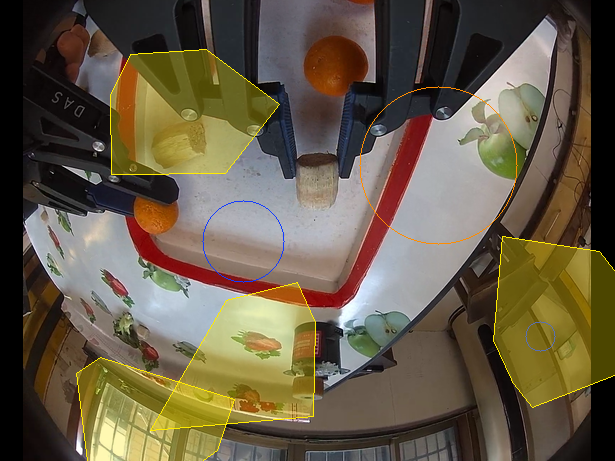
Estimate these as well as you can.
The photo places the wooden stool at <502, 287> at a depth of 26.0 in.
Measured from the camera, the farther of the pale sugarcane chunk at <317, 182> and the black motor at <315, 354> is the black motor.
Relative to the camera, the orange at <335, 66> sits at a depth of 3.3 in.
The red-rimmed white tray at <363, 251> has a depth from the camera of 6.3 in.
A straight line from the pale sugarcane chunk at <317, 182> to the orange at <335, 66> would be 2.4 in long.
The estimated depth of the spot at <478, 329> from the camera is 47.3 in.
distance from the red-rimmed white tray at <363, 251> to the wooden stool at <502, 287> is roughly 36.6 in
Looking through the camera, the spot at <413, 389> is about 43.6 in away.
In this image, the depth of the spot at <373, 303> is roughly 8.6 in.
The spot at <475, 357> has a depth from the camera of 43.4 in.
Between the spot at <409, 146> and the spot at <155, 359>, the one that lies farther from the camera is the spot at <155, 359>.
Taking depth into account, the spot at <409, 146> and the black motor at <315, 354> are 8.5 in apart.
